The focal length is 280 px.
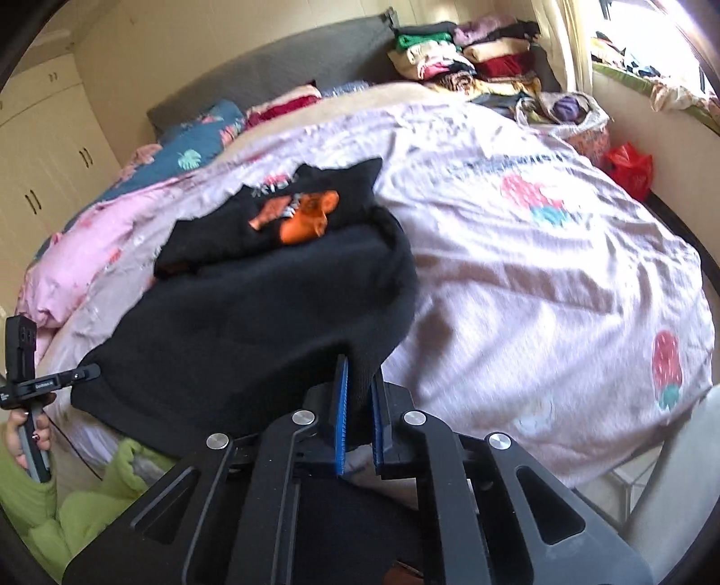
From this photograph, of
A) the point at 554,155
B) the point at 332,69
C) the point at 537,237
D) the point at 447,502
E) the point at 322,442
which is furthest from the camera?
the point at 332,69

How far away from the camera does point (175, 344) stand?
25.3 cm

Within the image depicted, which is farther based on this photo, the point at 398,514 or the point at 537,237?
the point at 537,237

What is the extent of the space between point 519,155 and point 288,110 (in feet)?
5.211

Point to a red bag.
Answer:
(630, 167)

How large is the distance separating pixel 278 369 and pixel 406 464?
0.161m

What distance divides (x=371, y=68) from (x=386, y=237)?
1.983 metres

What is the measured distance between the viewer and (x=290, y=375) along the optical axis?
0.640 feet

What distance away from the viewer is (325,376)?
17.4 centimetres

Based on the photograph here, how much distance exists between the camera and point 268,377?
0.203 metres

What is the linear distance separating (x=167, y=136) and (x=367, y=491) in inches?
88.92

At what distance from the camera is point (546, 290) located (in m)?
0.182

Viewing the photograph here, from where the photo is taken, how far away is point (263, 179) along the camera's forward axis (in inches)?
20.63

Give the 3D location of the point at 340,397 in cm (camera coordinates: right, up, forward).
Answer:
(-0.6, -3.5, 9.0)

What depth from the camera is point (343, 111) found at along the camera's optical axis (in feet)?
3.133

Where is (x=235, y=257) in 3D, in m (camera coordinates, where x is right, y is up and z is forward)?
(-0.155, 0.048, 0.323)

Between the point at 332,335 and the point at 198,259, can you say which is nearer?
the point at 332,335

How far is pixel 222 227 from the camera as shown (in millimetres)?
375
